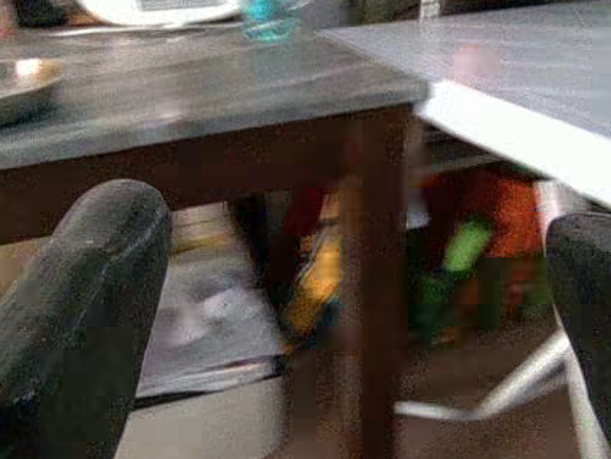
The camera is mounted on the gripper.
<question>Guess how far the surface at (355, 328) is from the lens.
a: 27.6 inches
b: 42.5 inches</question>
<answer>a</answer>
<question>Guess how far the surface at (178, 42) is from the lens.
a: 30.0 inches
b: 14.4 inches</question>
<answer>a</answer>
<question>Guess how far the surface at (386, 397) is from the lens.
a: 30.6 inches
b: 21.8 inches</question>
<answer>a</answer>
